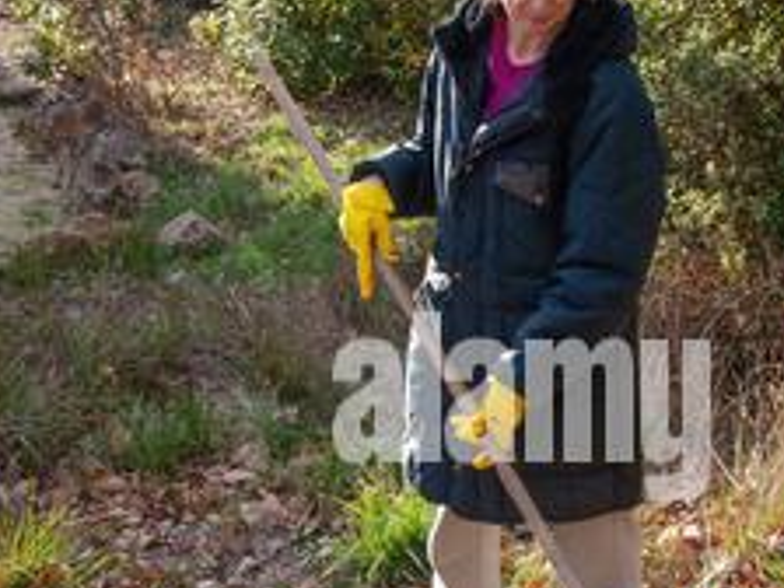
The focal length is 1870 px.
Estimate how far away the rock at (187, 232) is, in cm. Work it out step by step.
Edges: (157, 234), (225, 234)
True span ≈ 29.1 cm
Span in the image = 225 − 157 = 68 px
Distance = focal length × true span / span in the image = 1870 × 29.1 / 68 = 800.2 cm
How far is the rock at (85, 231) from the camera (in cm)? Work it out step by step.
Edges: (36, 237), (125, 230)
True span ≈ 38.0 cm
Span in the image = √((125 − 36)² + (237 − 230)²) = 89 px
Distance = focal length × true span / span in the image = 1870 × 38.0 / 89 = 798.4 cm
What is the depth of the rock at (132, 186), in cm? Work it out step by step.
Edges: (111, 188), (159, 188)
True span ≈ 22.5 cm
Span in the image = 159 − 111 = 48 px
Distance = focal length × true span / span in the image = 1870 × 22.5 / 48 = 876.6 cm
